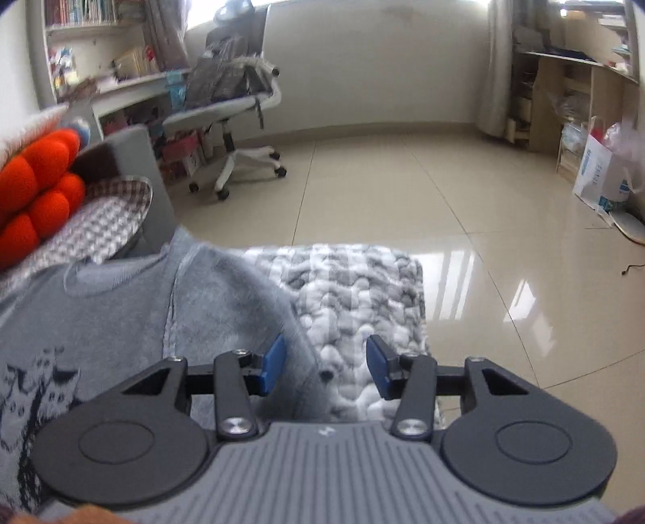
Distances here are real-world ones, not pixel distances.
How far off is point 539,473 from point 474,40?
94.27 inches

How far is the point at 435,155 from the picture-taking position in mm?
1575

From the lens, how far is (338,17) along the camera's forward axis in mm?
1491

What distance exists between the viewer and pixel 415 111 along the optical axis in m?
1.878

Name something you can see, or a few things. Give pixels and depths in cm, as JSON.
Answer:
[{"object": "grey sweater", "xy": [120, 318], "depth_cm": 21.9}, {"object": "office chair", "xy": [234, 100], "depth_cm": 121.0}]

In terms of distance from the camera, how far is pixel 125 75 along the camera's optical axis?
127.3 cm

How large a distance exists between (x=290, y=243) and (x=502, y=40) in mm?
1899

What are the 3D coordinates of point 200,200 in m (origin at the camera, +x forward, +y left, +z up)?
(1.468, 0.650, 0.358)

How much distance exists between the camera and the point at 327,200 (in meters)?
1.262

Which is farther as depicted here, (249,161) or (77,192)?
(249,161)

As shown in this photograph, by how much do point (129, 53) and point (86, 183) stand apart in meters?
1.458

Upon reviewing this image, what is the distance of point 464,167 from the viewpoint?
1418mm

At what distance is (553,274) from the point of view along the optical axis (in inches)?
29.48

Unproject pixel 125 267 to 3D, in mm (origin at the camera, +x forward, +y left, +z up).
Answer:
(288, 225, 1)

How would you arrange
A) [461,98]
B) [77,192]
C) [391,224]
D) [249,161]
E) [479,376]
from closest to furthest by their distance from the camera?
[479,376]
[77,192]
[391,224]
[249,161]
[461,98]

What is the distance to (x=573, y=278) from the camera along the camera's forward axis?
720 mm

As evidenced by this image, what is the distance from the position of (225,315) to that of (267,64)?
1500 mm

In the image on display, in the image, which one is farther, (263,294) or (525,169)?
(525,169)
